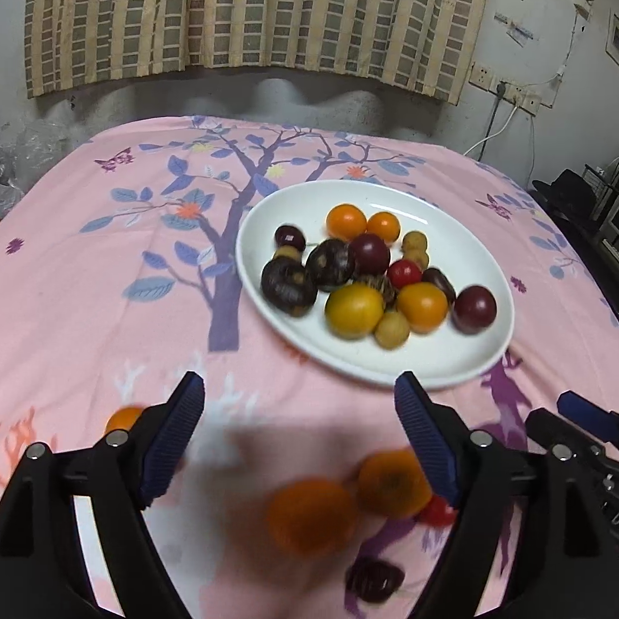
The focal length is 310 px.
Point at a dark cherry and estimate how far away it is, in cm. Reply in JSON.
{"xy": [287, 234], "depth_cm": 26.2}
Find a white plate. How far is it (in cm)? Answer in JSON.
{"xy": [445, 358], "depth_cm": 21.9}
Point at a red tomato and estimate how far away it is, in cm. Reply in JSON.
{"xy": [403, 273], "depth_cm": 24.2}
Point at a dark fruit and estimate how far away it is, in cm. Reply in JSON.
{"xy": [473, 310], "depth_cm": 21.7}
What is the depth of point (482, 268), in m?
0.28
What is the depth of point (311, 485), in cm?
13.2
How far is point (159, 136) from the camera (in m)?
0.43
